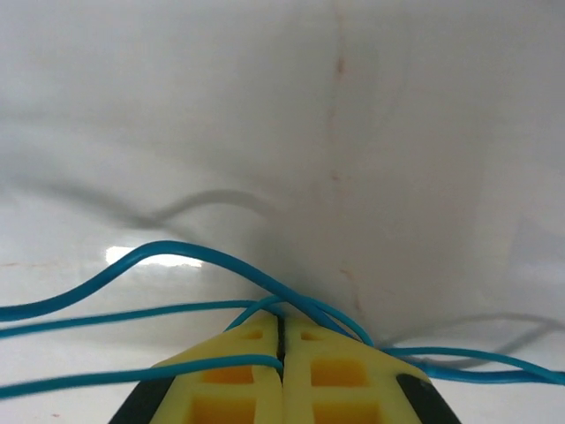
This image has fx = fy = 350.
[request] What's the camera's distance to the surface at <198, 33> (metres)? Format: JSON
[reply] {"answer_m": 0.070}
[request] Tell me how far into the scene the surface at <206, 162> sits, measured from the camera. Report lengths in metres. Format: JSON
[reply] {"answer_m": 0.079}
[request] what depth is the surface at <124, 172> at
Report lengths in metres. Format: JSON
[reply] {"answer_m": 0.081}
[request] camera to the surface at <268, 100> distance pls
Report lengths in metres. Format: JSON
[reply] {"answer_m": 0.074}
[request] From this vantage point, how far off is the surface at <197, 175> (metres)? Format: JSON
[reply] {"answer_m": 0.080}
